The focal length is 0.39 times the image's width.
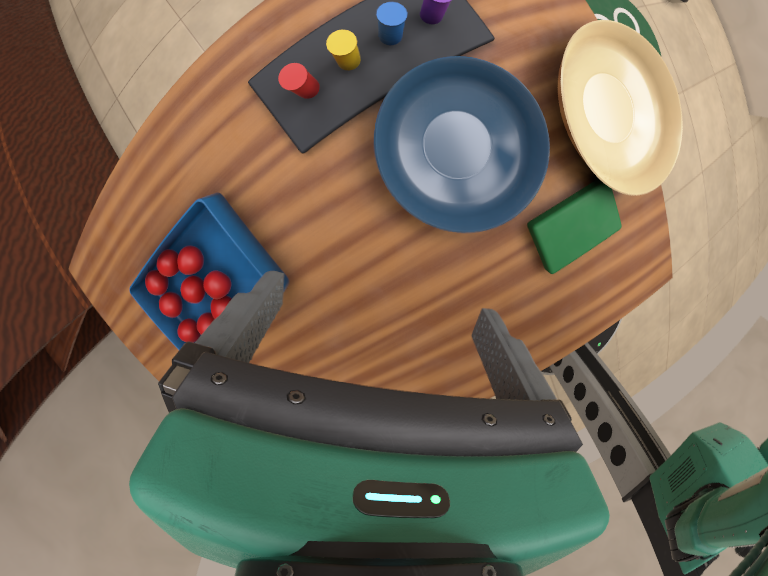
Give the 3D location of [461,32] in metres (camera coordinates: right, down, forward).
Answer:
(0.087, -0.287, 0.244)

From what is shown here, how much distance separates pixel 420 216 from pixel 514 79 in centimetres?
18.3

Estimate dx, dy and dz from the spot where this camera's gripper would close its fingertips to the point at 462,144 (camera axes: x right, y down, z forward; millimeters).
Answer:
(91, -174, 144)

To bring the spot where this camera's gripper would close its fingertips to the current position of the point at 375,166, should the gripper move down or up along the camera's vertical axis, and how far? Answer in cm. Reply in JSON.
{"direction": "up", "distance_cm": 15.1}

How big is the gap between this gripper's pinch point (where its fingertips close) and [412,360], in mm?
308

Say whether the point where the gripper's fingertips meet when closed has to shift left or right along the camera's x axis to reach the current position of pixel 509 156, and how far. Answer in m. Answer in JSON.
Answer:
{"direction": "right", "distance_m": 0.147}

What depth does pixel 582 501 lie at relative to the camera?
0.154 feet

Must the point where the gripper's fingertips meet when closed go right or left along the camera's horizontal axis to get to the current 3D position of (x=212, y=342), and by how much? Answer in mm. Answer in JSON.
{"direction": "left", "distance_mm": 60}

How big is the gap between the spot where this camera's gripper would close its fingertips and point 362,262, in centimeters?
22.2

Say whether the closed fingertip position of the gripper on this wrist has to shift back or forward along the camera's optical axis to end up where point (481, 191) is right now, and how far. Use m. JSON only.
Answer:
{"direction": "forward", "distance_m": 0.162}

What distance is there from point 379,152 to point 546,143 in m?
0.18

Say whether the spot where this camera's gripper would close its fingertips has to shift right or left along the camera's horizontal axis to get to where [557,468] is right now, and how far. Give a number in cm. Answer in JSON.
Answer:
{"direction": "right", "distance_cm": 4.4}

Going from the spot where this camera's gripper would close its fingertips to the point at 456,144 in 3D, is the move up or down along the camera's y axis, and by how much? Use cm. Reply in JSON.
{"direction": "up", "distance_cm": 17.4}

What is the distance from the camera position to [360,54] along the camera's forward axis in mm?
259

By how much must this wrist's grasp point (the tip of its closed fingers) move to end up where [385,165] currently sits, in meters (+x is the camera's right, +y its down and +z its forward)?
(0.002, -0.135, 0.125)

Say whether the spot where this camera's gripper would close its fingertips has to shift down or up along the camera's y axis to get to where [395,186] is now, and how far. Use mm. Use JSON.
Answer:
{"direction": "up", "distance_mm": 115}

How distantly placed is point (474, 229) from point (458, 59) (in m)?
0.18

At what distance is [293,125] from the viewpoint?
0.967 feet

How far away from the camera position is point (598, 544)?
1.45 m

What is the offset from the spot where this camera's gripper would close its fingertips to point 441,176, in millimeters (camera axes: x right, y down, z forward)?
(67, -138, 160)
